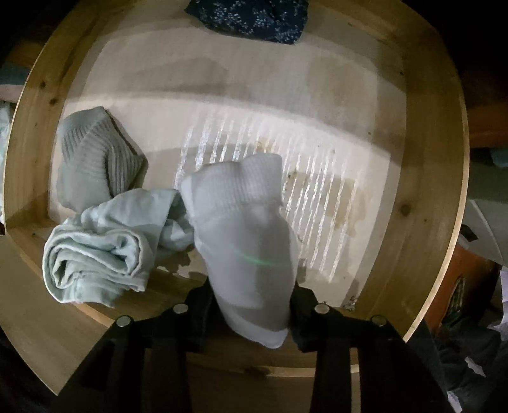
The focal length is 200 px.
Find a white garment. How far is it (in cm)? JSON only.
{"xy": [247, 246], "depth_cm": 8.3}
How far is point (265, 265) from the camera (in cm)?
8.4
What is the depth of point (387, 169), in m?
0.121
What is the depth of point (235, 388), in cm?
7.0
